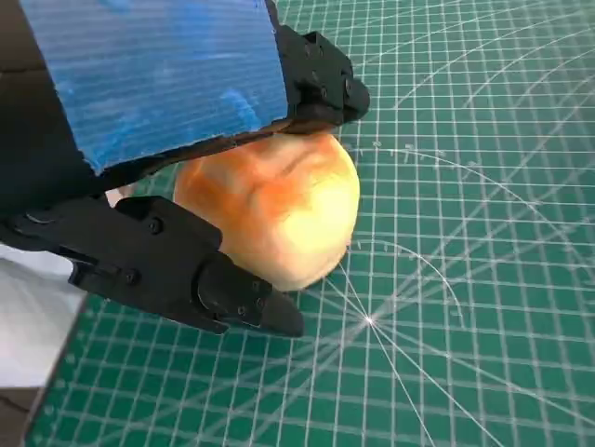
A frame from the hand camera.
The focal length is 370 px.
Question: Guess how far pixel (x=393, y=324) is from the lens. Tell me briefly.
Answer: Maybe 5.6 in.

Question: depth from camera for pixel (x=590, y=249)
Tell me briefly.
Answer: 5.8 in.

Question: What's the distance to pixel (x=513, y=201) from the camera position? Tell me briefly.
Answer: Approximately 6.4 in.

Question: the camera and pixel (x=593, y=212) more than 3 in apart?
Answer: yes

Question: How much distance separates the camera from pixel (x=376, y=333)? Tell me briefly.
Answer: Roughly 5.6 in.

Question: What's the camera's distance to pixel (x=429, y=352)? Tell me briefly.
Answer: Pixel (x=429, y=352) sits about 5.3 in away.

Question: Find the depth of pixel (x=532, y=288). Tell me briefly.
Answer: I'd estimate 5.6 in.

